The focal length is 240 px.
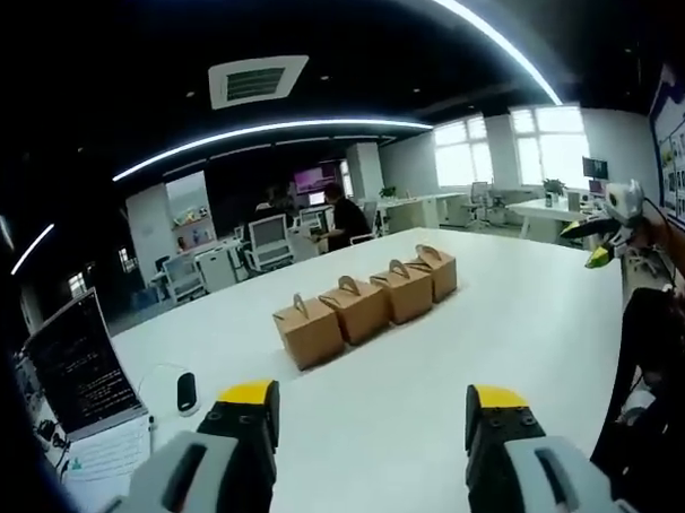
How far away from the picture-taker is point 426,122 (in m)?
4.802

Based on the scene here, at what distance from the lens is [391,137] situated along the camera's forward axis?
19.007 feet

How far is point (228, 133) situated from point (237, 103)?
3.907 feet

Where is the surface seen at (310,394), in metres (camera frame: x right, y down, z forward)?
(-0.054, 0.211, 0.322)

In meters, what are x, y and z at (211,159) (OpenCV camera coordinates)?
(-2.780, -2.070, 4.201)

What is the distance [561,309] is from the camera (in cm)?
33.5

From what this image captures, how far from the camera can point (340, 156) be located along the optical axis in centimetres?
631.2

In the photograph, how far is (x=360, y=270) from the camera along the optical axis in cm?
84.4

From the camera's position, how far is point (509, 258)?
0.669 meters

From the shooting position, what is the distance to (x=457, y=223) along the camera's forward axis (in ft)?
15.395

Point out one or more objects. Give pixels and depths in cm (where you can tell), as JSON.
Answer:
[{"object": "black mouse", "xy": [187, 391], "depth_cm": 33.2}, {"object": "white table", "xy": [508, 314], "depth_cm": 39.0}, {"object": "open laptop", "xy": [84, 365]}]

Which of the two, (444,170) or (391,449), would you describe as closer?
(391,449)

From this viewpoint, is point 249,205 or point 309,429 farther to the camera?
point 249,205

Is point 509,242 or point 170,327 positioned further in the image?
point 509,242

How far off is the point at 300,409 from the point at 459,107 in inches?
215.89

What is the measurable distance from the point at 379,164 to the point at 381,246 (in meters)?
5.899

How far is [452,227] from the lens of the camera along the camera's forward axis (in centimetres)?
474.6

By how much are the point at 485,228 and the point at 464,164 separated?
161.2 cm
